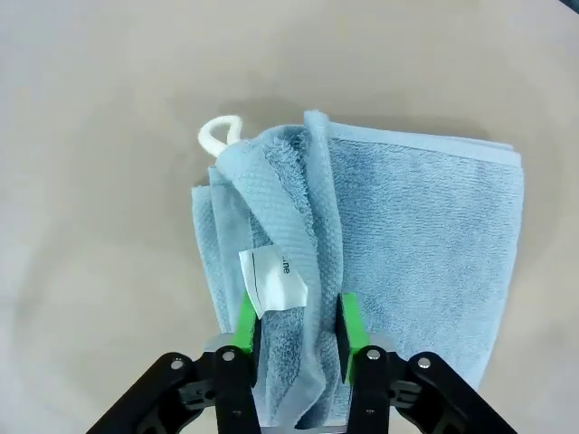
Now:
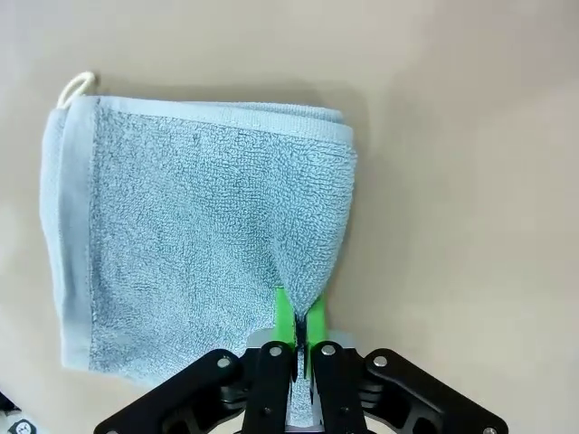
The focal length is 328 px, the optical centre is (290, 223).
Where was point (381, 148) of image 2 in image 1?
[554, 171]
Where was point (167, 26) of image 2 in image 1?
[403, 45]
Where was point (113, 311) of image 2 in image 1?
hidden
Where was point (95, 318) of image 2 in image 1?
hidden
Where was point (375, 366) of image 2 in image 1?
on the gripper
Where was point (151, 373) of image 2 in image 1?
hidden
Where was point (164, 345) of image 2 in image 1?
hidden
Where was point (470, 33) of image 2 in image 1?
out of view
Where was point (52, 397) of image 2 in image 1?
out of view
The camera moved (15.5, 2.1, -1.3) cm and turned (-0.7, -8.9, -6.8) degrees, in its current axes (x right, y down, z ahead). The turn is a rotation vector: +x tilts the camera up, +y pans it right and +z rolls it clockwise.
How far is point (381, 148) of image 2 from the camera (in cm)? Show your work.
Same point in image 1: (554, 171)
Lens distortion: too large to triangulate
Depth by eye: about 14.5 cm
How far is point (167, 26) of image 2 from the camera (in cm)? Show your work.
Same point in image 1: (403, 45)
Lens distortion: too large to triangulate
Depth by eye: about 14.4 cm
